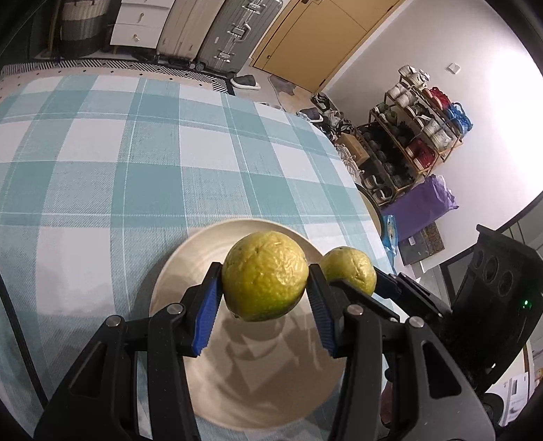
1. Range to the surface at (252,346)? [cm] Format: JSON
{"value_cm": 16.4}
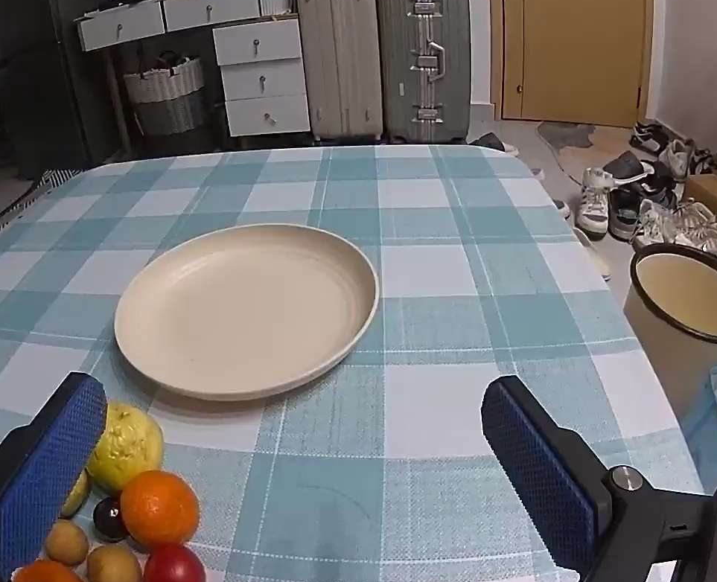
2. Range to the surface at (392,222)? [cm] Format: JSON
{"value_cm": 45.5}
